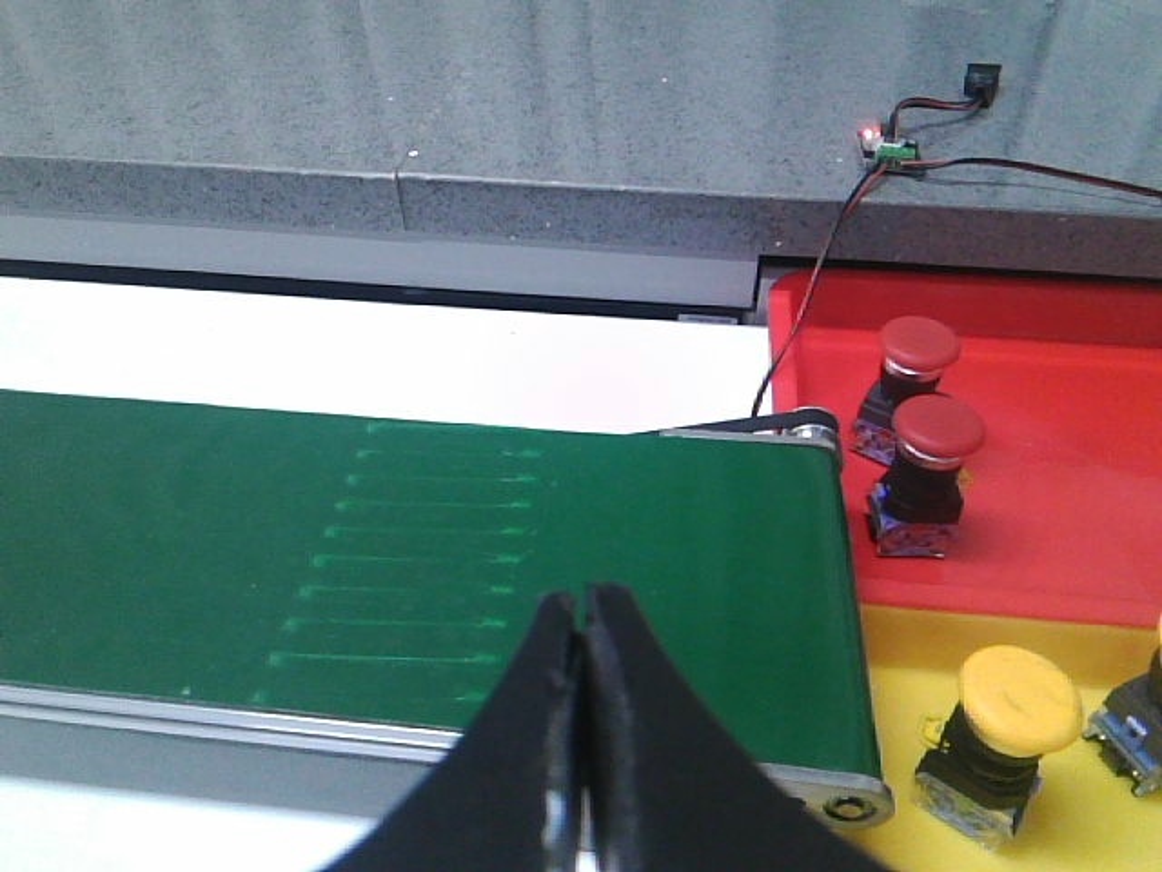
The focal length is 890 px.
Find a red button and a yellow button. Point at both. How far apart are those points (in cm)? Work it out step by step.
Red button: at (917, 344), depth ≈ 43.5 cm
Yellow button: at (1023, 703), depth ≈ 29.3 cm
Difference across the image ≈ 13.0 cm
Depth difference = 43.5 - 29.3 = 14.2 cm
Straight-line distance = √(difference across the image² + depth difference²) = √(13.0² + 14.2²) = 19.3 cm
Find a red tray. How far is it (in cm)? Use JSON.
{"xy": [1059, 367], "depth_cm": 53.7}
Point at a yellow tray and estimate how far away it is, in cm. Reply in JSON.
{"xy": [1083, 822], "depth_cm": 34.1}
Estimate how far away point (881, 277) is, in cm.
54.5
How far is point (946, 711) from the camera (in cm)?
37.5
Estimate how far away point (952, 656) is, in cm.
38.5
